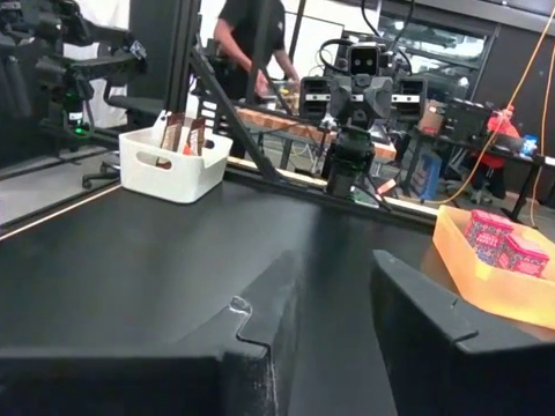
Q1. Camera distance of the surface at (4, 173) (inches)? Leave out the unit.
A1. 100.2

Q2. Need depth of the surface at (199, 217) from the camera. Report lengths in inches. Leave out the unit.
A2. 22.9

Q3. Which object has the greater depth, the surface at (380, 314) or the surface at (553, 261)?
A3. surface at (553, 261)

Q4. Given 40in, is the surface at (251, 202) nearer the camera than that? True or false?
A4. True

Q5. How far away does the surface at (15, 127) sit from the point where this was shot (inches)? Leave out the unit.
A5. 103.6

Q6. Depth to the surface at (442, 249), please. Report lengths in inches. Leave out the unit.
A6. 24.4

